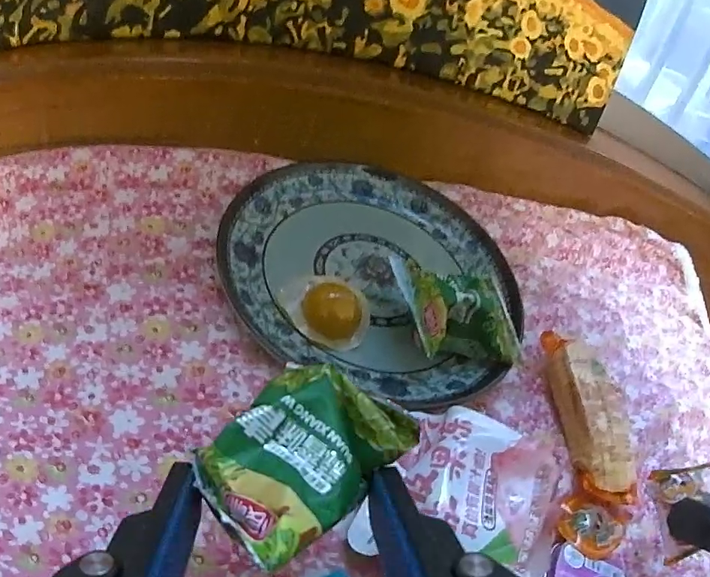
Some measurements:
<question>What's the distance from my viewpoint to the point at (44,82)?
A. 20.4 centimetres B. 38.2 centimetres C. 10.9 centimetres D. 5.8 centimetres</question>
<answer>A.</answer>
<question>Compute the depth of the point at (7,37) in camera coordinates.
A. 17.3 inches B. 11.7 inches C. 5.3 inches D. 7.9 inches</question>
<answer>D.</answer>
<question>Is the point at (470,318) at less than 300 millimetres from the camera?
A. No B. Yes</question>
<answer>B.</answer>
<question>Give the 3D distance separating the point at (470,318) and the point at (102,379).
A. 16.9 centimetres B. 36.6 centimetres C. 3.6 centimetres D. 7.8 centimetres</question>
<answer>A.</answer>
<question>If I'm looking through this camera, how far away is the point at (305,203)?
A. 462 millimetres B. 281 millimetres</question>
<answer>B.</answer>
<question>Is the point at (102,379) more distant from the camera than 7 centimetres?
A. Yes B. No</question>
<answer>A.</answer>
